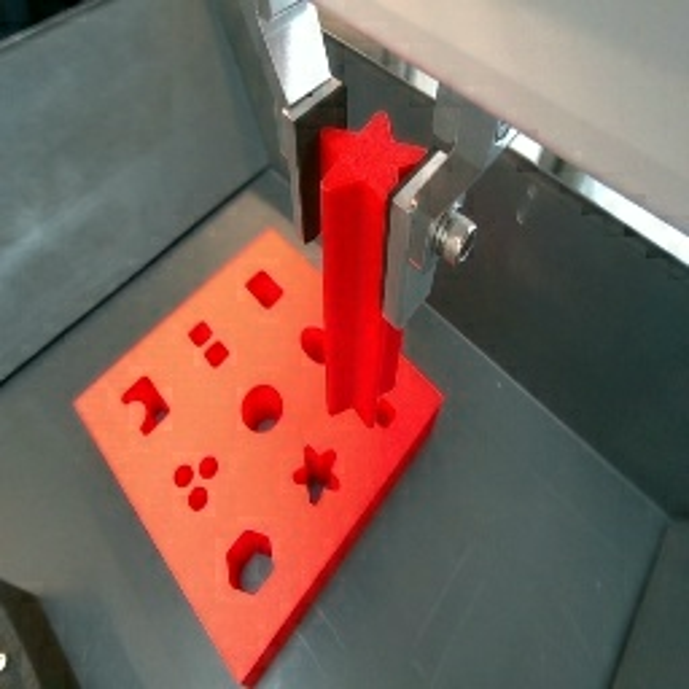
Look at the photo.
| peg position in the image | 361,270 |
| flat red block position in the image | 378,472 |
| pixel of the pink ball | pink ball not visible |
